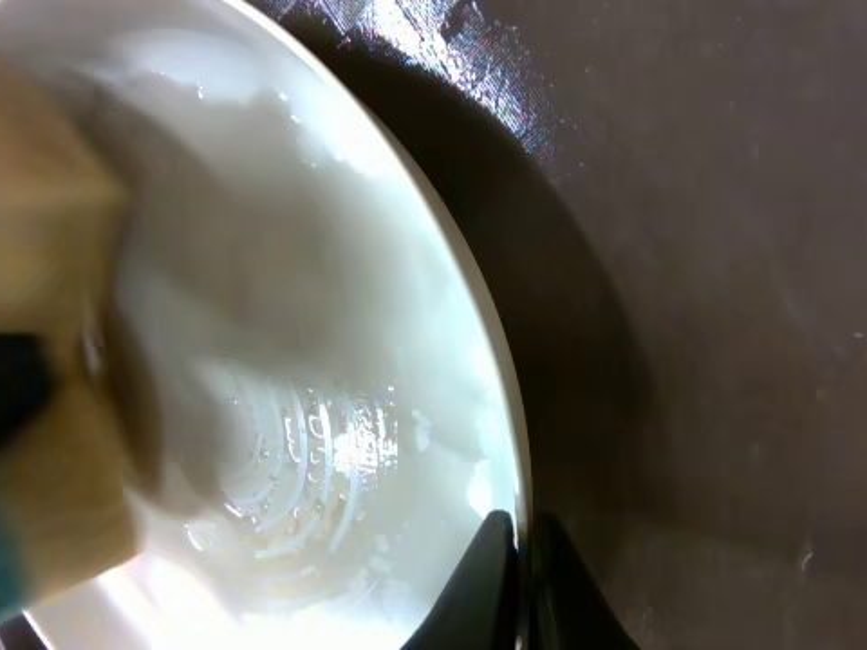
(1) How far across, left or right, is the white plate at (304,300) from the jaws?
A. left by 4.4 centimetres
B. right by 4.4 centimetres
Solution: A.
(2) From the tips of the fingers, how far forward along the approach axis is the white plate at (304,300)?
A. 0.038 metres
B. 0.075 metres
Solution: A.
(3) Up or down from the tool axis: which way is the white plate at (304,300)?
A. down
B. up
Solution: B.
